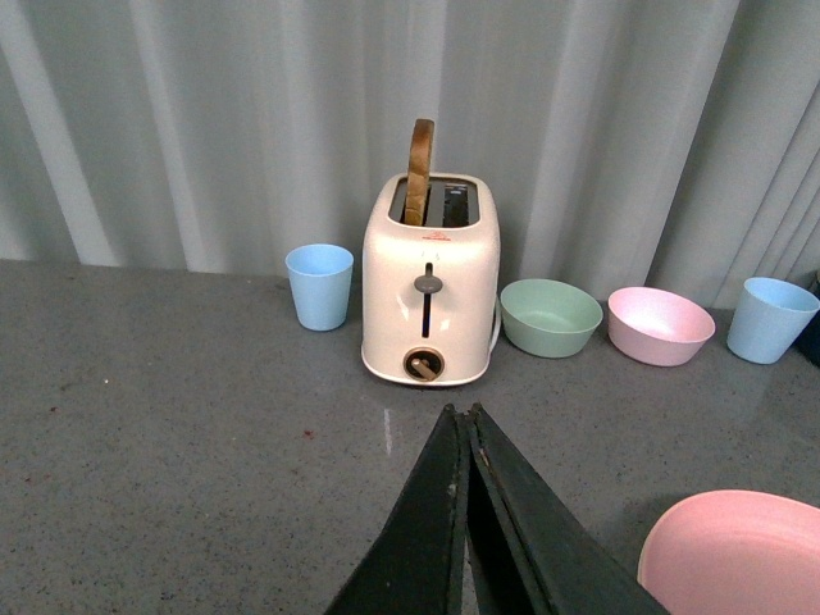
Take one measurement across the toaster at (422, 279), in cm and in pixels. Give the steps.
Real size ≈ 12.2 cm
Endpoints: (362, 279), (496, 280)
Size in the image = √((496 - 362)² + (280 - 279)²) = 134 px
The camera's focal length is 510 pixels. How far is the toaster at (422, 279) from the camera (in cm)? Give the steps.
Distance = focal length × real size / size in the image = 510 × 12.2 / 134 = 46.4 cm
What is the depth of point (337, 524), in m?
0.39
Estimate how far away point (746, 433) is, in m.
0.50
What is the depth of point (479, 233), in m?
0.46
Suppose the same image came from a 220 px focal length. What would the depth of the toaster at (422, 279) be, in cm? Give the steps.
Distance = focal length × real size / size in the image = 220 × 12.2 / 134 = 20.0 cm
